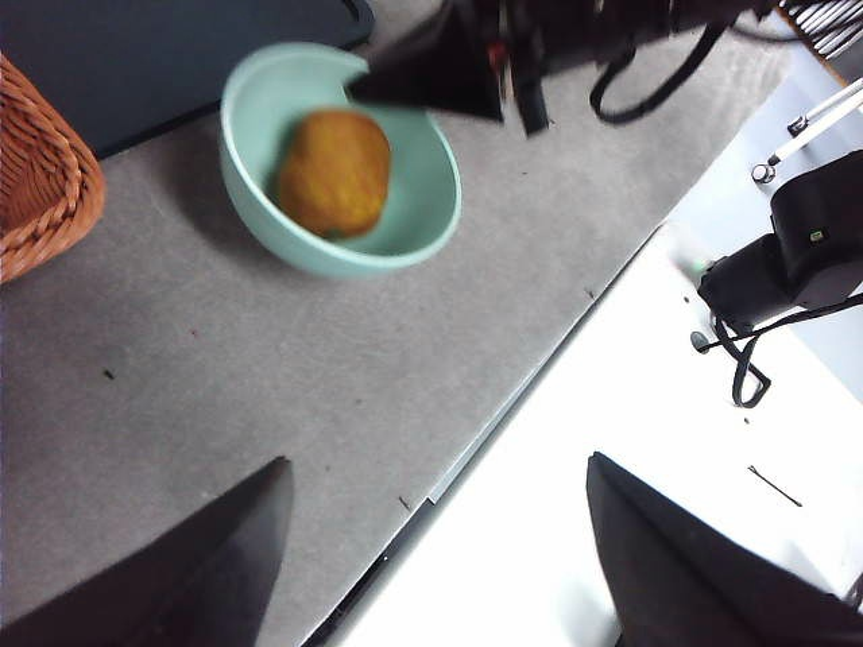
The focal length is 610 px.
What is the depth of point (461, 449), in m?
0.35
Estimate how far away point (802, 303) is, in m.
0.43
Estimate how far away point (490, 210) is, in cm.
44.2
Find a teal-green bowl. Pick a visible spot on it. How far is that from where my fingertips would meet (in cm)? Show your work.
Where the fingertips would meet: at (446, 471), depth ≈ 12.3 cm
Teal-green bowl: at (286, 81), depth ≈ 32.7 cm
Forward = object depth − fingertip depth = 32.7 − 12.3 = 20.4 cm
Right of the fingertips ≈ -8.4 cm
Down from the fingertips ≈ -15.9 cm
Distance = √(forward² + right² + down²) = √(20.4² + (-8.4)² + (-15.9)²) = 27.2 cm
